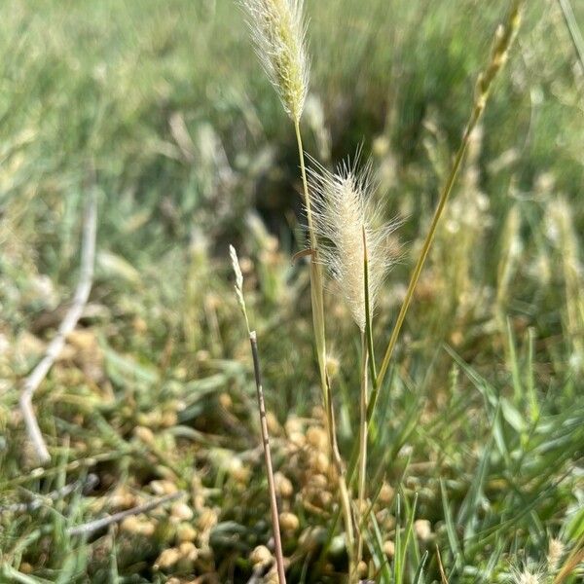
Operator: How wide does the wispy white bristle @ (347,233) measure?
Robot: 0.7 in wide.
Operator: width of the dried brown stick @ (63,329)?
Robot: Just about 0.2 in.
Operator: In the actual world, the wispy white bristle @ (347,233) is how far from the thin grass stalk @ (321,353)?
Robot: About 1.3 in, straight-line.
